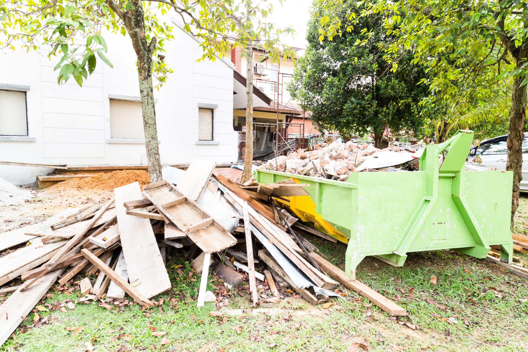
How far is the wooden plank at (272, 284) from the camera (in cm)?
344.7
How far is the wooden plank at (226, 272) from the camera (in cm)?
350.4
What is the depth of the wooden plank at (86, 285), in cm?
317.6
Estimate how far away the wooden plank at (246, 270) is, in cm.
368.9
